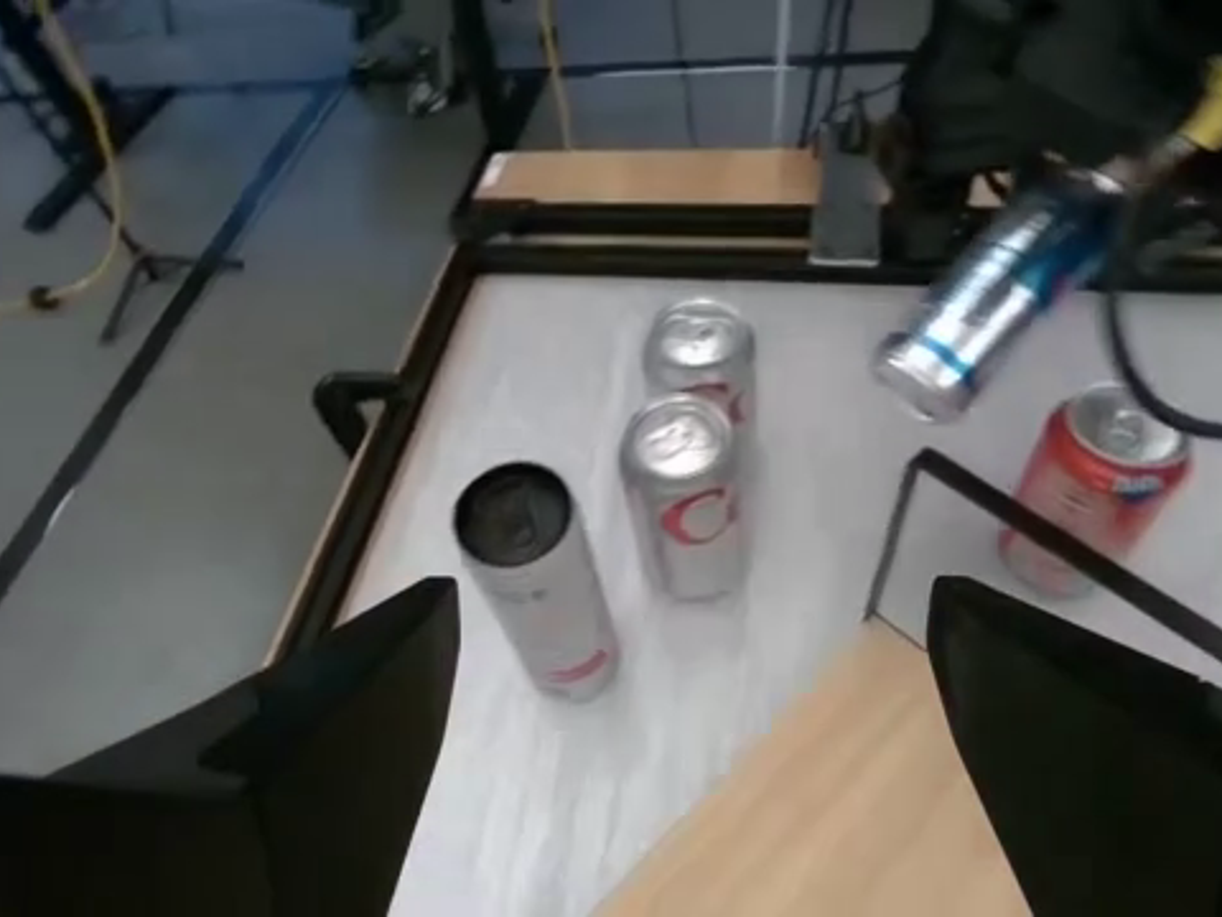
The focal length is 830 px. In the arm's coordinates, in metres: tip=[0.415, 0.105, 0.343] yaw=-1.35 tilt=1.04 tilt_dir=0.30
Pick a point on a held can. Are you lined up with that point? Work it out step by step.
Held can: pixel (981, 296)
Where the gripper would land if lowered straight down: below the picture
Gap right in the picture ~ 0.137 m
Gap up in the picture ~ 0.245 m
Picture right, in the arm's axes = (cos(yaw), sin(yaw)) = (cos(-1.35), sin(-1.35)) = (0.219, -0.976)
Picture up, in the arm's axes = (-sin(yaw), cos(yaw)) = (0.976, 0.219)
Move = gap right * picture right + gap up * picture up = 0.137 * (0.219, -0.976) + 0.245 * (0.976, 0.219) = (0.269, -0.080) m
New position = tip + move = (0.415, 0.105) + (0.269, -0.080) = (0.684, 0.025) m
Length of the move = sqrt(0.269**2 + (-0.080)**2) = 0.281 m
Lined up (within 0.02 m)? 0.281 >= 0.02, so no
